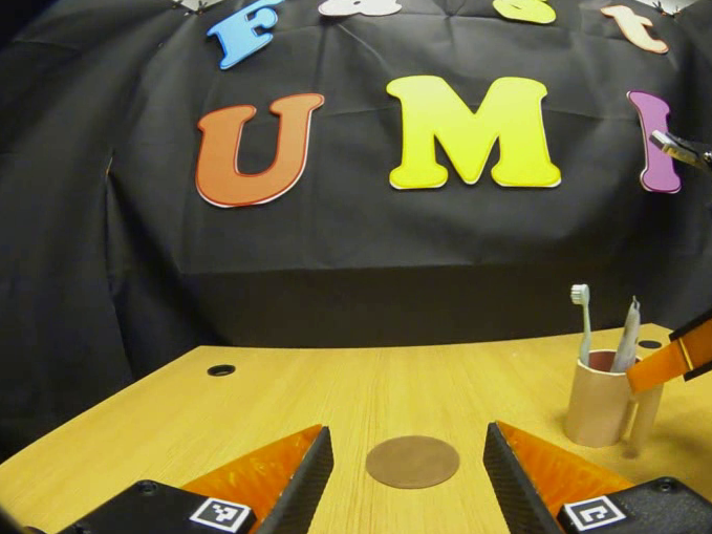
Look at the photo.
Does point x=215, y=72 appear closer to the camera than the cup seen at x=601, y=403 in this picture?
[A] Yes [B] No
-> B
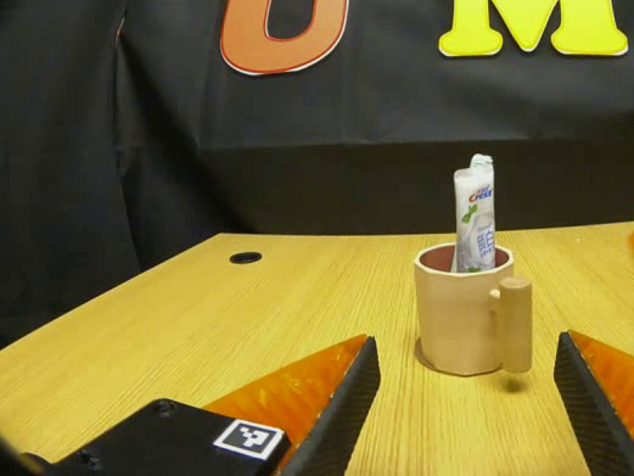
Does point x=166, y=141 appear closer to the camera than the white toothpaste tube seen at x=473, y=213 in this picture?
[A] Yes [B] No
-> B
